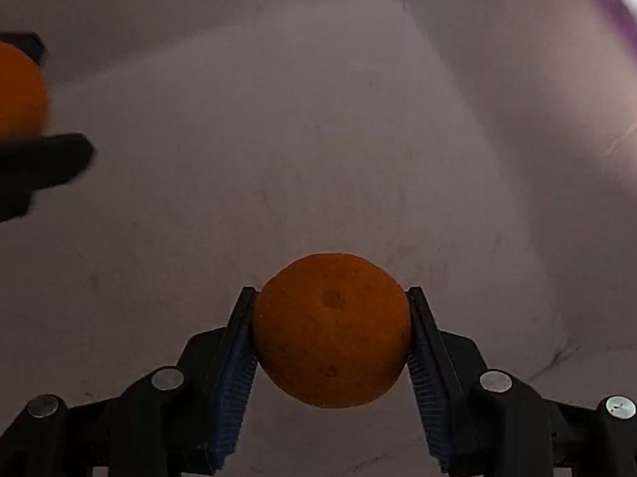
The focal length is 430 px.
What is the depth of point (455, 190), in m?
0.201
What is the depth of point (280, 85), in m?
0.210
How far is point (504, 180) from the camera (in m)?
0.205
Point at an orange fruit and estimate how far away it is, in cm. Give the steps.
Pixel: (331, 318)
Edge pixels: (253, 330), (410, 330)
Span in the image = 410 − 253 = 157 px
Physical span ≈ 3.7 cm
Depth = focal length × physical span ÷ span in the image = 430 × 3.7 ÷ 157 = 10.1 cm
